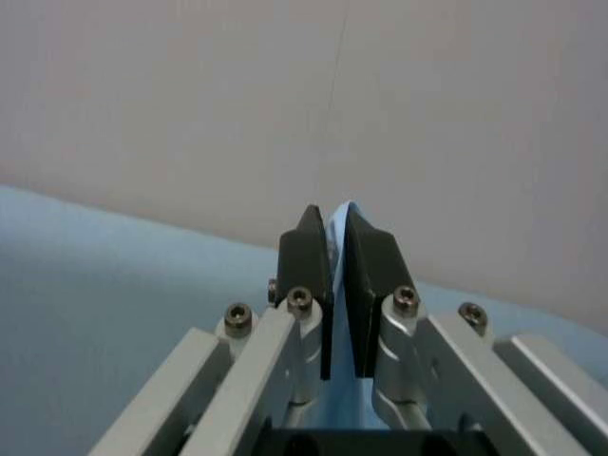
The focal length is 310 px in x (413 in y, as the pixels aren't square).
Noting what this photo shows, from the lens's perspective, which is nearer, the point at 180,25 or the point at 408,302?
the point at 408,302

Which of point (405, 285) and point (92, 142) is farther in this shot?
point (92, 142)

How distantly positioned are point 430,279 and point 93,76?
25.72 inches

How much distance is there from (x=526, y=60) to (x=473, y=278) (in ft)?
1.01

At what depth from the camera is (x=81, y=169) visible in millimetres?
509

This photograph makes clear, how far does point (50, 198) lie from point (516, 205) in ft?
2.66

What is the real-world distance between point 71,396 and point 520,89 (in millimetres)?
808

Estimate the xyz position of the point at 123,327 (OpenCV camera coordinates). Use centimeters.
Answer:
(-25.3, 10.5, 43.9)

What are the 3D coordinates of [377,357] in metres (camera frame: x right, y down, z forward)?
(0.025, 0.031, 0.100)

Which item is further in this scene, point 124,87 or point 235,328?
point 124,87

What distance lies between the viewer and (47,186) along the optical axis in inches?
20.07

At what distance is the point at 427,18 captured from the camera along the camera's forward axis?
0.48 meters

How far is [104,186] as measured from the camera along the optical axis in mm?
518

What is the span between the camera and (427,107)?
1.706ft

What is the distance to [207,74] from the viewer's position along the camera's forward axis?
0.49m

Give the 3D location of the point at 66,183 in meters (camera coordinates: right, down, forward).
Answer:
(-0.392, -0.058, 0.512)

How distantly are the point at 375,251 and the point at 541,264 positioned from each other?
2.267 ft

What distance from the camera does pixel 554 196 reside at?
0.58 metres

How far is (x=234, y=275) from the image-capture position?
46.1 centimetres

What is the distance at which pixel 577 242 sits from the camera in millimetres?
616

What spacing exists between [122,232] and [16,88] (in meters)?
0.24
